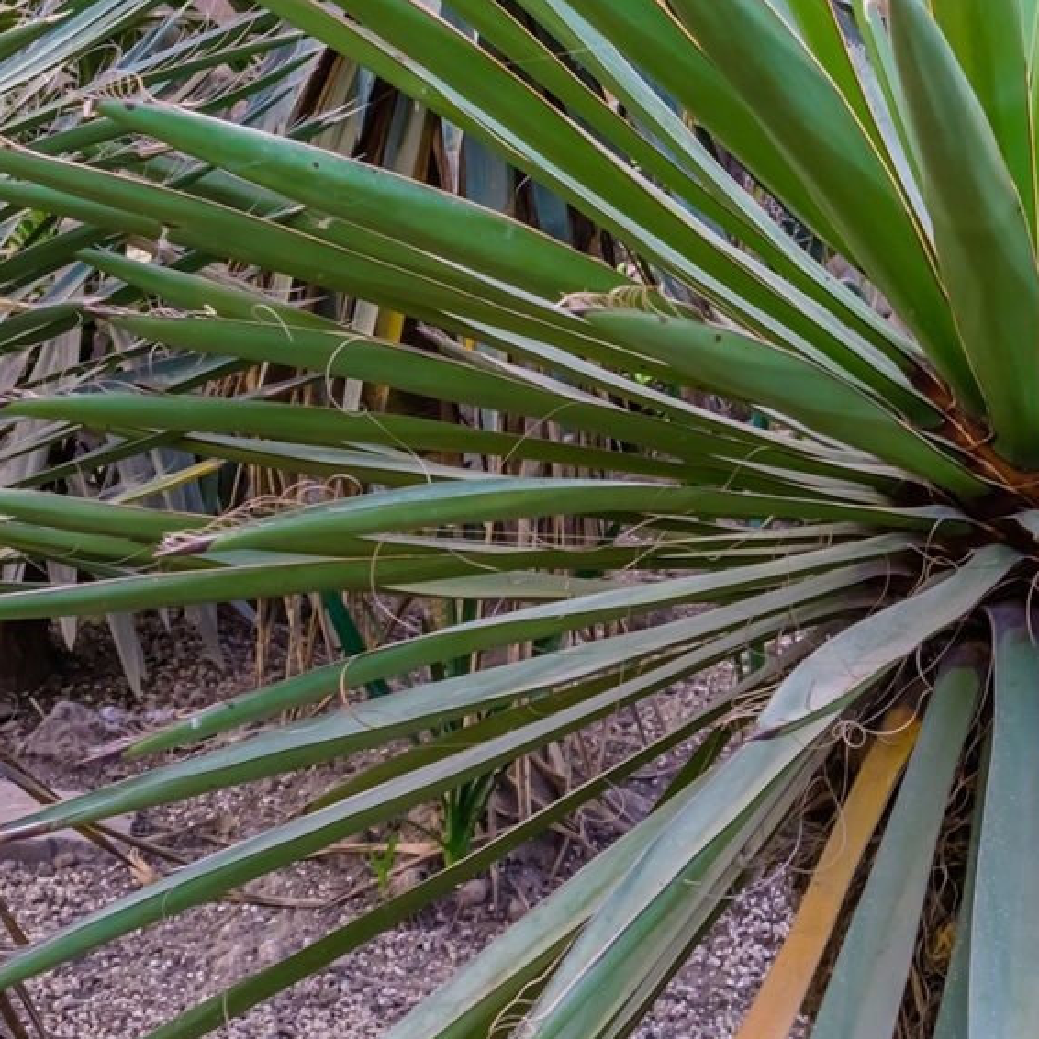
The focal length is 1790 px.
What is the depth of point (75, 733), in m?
3.98
